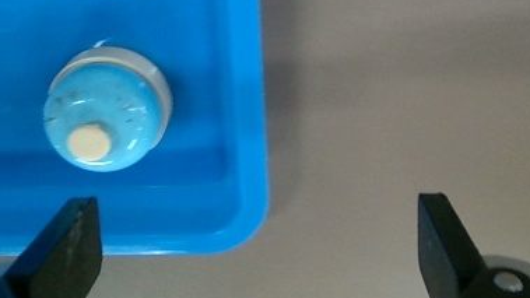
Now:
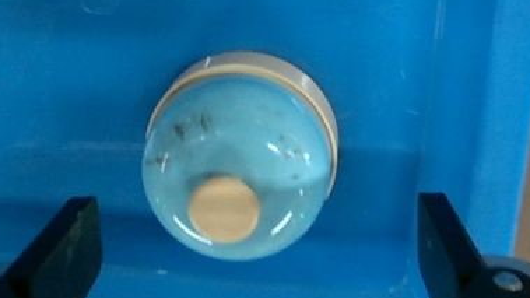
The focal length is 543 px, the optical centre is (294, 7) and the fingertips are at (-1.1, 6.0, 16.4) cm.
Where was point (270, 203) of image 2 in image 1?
[117, 137]
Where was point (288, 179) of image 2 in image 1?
[126, 122]
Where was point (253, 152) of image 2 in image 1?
[102, 110]
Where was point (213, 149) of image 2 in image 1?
[79, 110]
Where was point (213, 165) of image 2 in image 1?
[81, 119]
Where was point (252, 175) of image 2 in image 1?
[103, 123]
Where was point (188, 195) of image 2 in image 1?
[69, 137]
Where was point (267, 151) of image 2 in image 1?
[111, 108]
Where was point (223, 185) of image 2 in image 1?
[88, 130]
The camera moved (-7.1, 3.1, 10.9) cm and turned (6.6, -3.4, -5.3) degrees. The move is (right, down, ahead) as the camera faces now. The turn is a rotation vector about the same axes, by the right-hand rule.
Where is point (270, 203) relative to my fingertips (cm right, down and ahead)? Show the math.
In image 1: (117, 137)
Lens distortion: small
Corrected for the turn = (117, 137) rotated by (-6.6, 3.4, 5.3) degrees = (133, 186)
Shift in x = 133 − 270 = -137 px
Pixels from centre = 133 − 294 = -161 px
Depth = (focal length × move right − pixels from centre × move ahead) ÷ shift = (543 × (-7.1) − (-161) × 10.9) ÷ (-137) = (-3855.3 − (-1754.9)) ÷ (-137) = -2100.4 ÷ (-137) = 15.3 cm
Right of the camera = (x − centre x) × depth ÷ focal length = (270 − 294) × 15.3 ÷ 543 = -0.7 cm
Down from the camera = (y − centre y) × depth ÷ focal length = (203 − 7) × 15.3 ÷ 543 = 5.5 cm
From the fingertips = (right, down, depth) − fingertips = (-0.7, 5.5, 15.3) − (-1.1, 6.0, 16.4) = (0.4, -0.5, -1.1) cm
If I closed now, would that point be between the fingertips? yes
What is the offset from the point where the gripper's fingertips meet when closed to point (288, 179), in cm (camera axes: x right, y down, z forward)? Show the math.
In image 1: (126, 122)
Lens distortion: small
Corrected for the turn = (126, 122) rotated by (-6.6, 3.4, 5.3) degrees = (143, 172)
Shift in x = 143 − 288 = -145 px
Pixels from centre = 143 − 294 = -151 px
Depth = (focal length × move right − pixels from centre × move ahead) ÷ shift = (543 × (-7.1) − (-151) × 10.9) ÷ (-145) = (-3855.3 − (-1645.9)) ÷ (-145) = -2209.4 ÷ (-145) = 15.2 cm
Right of the camera = (x − centre x) × depth ÷ focal length = (288 − 294) × 15.2 ÷ 543 = -0.2 cm
Down from the camera = (y − centre y) × depth ÷ focal length = (179 − 7) × 15.2 ÷ 543 = 4.8 cm
From the fingertips = (right, down, depth) − fingertips = (-0.2, 4.8, 15.2) − (-1.1, 6.0, 16.4) = (0.9, -1.2, -1.2) cm
If I closed now, would that point be between the fingertips? maybe
